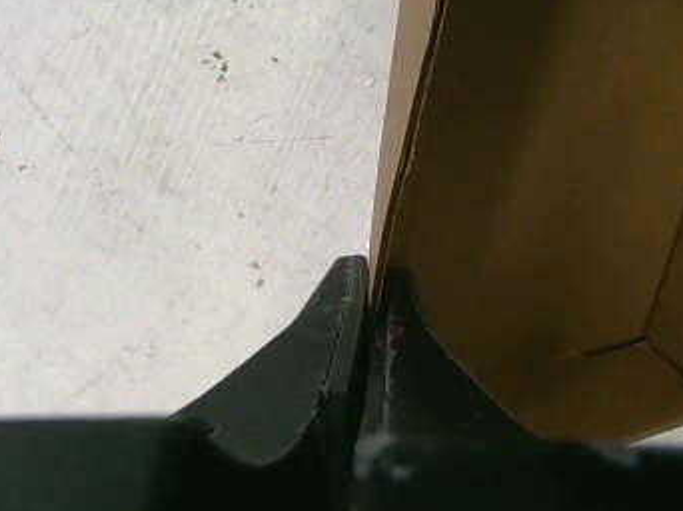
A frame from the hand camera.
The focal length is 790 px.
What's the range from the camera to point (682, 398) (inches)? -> 6.9 inches
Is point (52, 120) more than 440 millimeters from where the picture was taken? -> no
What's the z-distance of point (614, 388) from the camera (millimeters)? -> 176 millimeters
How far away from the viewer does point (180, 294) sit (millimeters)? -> 314 millimeters
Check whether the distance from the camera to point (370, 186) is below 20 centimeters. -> no
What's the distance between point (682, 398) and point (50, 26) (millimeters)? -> 267 millimeters
